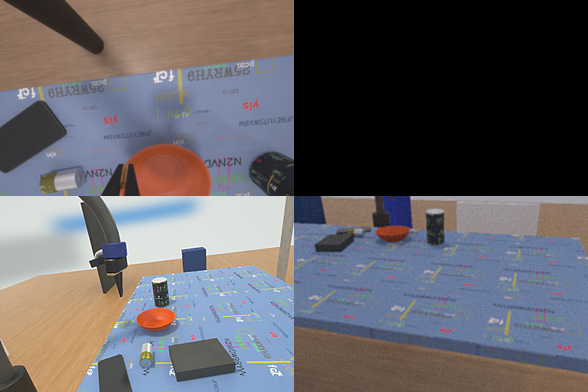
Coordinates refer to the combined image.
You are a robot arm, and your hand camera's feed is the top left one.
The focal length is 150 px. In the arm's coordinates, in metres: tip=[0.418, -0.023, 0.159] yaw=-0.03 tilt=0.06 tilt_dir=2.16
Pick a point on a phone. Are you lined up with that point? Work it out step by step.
Phone: at (23, 136)
Spot straight below the gripper: (136, 121)
Offset right in the picture ~ -0.187 m
Offset up in the picture ~ -0.025 m
Picture right, in the arm's axes = (cos(yaw), sin(yaw)) = (cos(-0.03), sin(-0.03)) = (1.000, -0.030)
Picture up, in the arm's axes = (-sin(yaw), cos(yaw)) = (0.030, 1.000)
Move = offset right * picture right + offset up * picture up = -0.187 * (1.000, -0.030) + (-0.025) * (0.030, 1.000) = (-0.188, -0.019) m
Goal = tip + move = (0.418, -0.023) + (-0.188, -0.019) = (0.230, -0.042) m
Length of the move = sqrt((-0.188)**2 + (-0.019)**2) = 0.189 m
Lined up (within 0.02 m)? 0.189 >= 0.02, so no
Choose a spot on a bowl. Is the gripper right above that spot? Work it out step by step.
Bowl: at (170, 183)
Spot straight below the gripper: (136, 121)
Offset right in the picture ~ 0.059 m
Offset up in the picture ~ -0.111 m
Picture right, in the arm's axes = (cos(yaw), sin(yaw)) = (cos(-0.03), sin(-0.03)) = (1.000, -0.030)
Picture up, in the arm's axes = (-sin(yaw), cos(yaw)) = (0.030, 1.000)
Move = offset right * picture right + offset up * picture up = 0.059 * (1.000, -0.030) + (-0.111) * (0.030, 1.000) = (0.056, -0.113) m
Goal = tip + move = (0.418, -0.023) + (0.056, -0.113) = (0.474, -0.136) m
Length of the move = sqrt(0.056**2 + (-0.113)**2) = 0.126 m
Lined up (within 0.02 m)? 0.126 >= 0.02, so no
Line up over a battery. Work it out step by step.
Battery: at (62, 181)
Spot straight below the gripper: (136, 121)
Offset right in the picture ~ -0.117 m
Offset up in the picture ~ -0.091 m
Picture right, in the arm's axes = (cos(yaw), sin(yaw)) = (cos(-0.03), sin(-0.03)) = (1.000, -0.030)
Picture up, in the arm's axes = (-sin(yaw), cos(yaw)) = (0.030, 1.000)
Move = offset right * picture right + offset up * picture up = -0.117 * (1.000, -0.030) + (-0.091) * (0.030, 1.000) = (-0.120, -0.087) m
Goal = tip + move = (0.418, -0.023) + (-0.120, -0.087) = (0.298, -0.110) m
Length of the move = sqrt((-0.120)**2 + (-0.087)**2) = 0.148 m
Lined up to begin with (within 0.02 m)? 0.148 >= 0.02, so no
